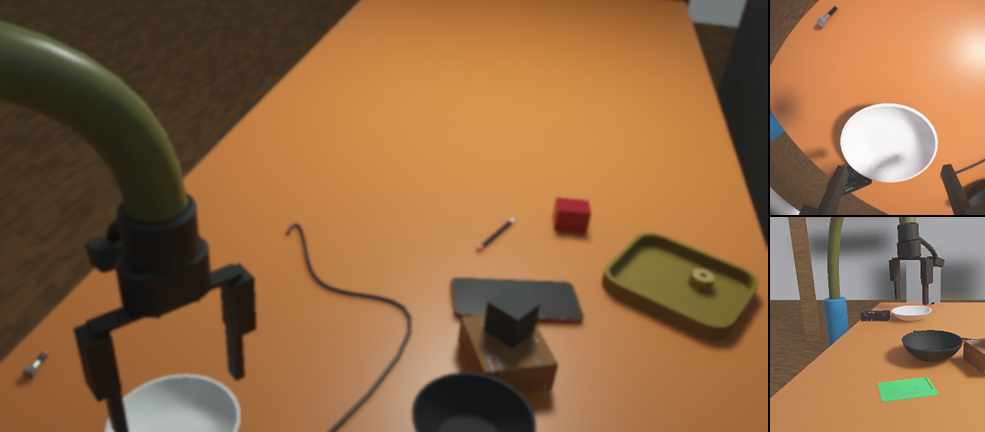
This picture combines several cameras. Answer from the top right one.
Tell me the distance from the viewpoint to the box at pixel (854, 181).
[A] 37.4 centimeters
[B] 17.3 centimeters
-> [B]
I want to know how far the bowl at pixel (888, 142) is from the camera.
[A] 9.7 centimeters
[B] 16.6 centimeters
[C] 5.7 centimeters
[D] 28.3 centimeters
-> [B]
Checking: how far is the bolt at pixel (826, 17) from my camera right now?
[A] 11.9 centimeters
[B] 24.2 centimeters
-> [A]
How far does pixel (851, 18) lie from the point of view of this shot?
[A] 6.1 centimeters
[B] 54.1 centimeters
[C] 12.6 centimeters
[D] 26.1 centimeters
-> [C]
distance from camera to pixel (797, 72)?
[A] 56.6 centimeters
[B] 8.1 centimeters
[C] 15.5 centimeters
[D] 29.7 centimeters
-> [C]
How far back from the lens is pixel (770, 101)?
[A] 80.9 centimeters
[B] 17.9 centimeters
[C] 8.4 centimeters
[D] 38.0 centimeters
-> [B]
